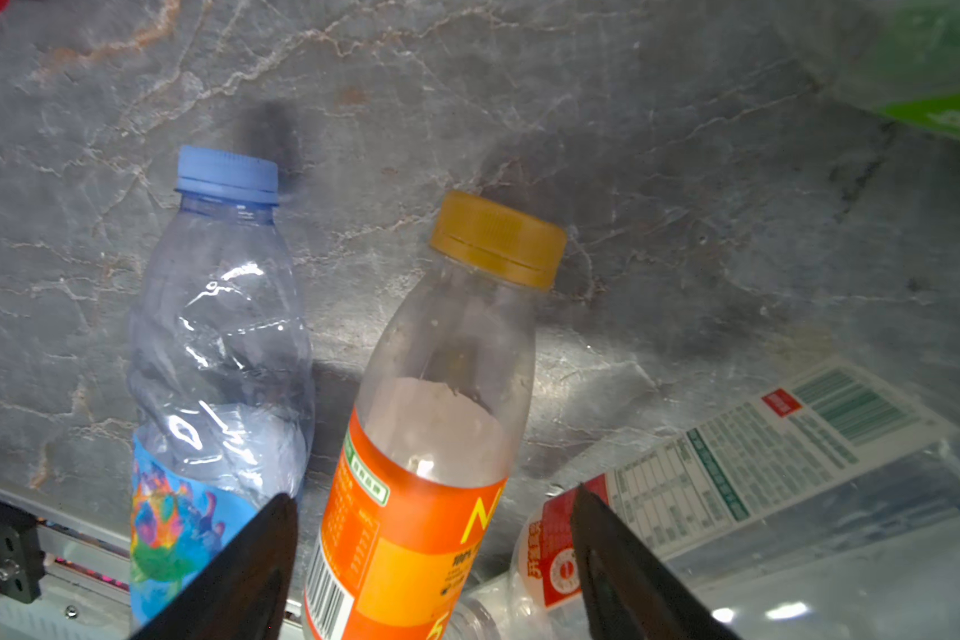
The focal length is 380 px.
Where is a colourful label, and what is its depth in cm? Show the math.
Location: (176, 524)
Endpoints: (131, 596), (193, 480)
Size in the image = √((193 - 131)² + (596 - 480)²) = 132 px
Real size ≈ 4.6 cm
Distance from the camera = focal length × real size / size in the image = 380 × 4.6 / 132 = 13.2 cm
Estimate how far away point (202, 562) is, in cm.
13.0
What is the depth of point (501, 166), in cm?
13.7
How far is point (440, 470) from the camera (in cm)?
10.8
